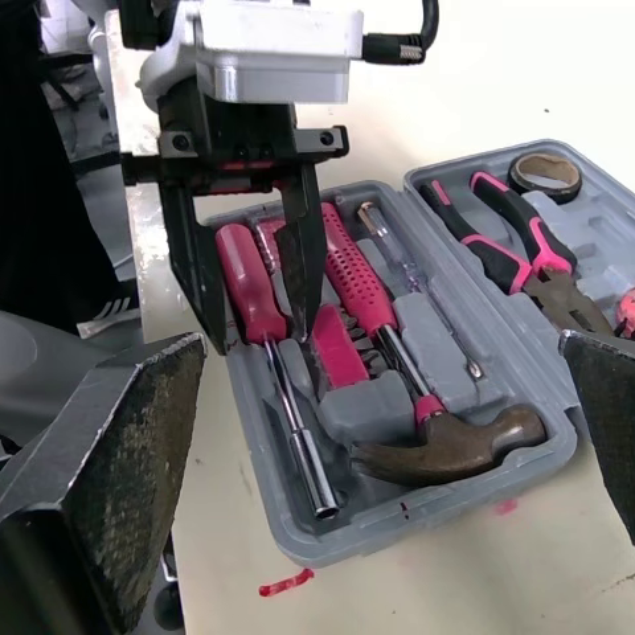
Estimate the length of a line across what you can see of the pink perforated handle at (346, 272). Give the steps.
Actual size ≈ 2.1 cm
Edges: (331, 281), (367, 262)
Size in pixels = √((367 - 331)² + (281 - 262)²) = 41 px
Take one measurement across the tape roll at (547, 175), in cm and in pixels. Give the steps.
Actual size ≈ 4.3 cm
Edges: (511, 166), (581, 185)
Size in pixels = √((581 - 511)² + (185 - 166)²) = 73 px
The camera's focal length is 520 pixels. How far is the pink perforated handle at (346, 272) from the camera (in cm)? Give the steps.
Distance from the camera = focal length × actual size / size in pixels = 520 × 2.1 / 41 = 26.6 cm
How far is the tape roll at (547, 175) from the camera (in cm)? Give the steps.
Distance from the camera = focal length × actual size / size in pixels = 520 × 4.3 / 73 = 30.6 cm
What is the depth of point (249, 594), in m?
0.18
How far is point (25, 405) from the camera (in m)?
0.34
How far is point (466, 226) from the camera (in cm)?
28.7
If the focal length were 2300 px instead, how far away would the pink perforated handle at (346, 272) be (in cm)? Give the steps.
Distance from the camera = focal length × actual size / size in pixels = 2300 × 2.1 / 41 = 117.8 cm
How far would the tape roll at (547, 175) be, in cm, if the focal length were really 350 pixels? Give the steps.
Distance from the camera = focal length × actual size / size in pixels = 350 × 4.3 / 73 = 20.6 cm
